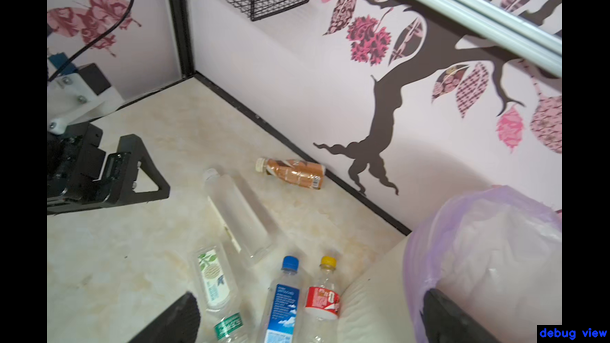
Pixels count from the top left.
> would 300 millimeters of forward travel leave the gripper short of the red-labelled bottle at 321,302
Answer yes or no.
No
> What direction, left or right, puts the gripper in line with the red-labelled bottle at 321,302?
Right
